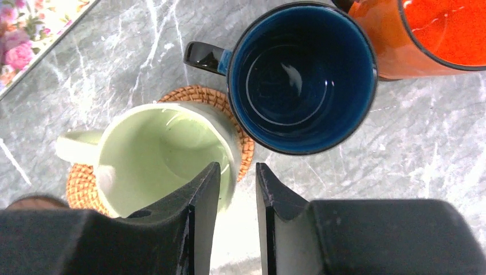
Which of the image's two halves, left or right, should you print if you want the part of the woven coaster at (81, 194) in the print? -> left
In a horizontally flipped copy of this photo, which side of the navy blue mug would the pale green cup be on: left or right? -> right
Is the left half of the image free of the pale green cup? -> no
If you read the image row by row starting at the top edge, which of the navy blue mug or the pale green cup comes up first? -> the navy blue mug
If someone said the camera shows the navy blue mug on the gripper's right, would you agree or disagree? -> agree
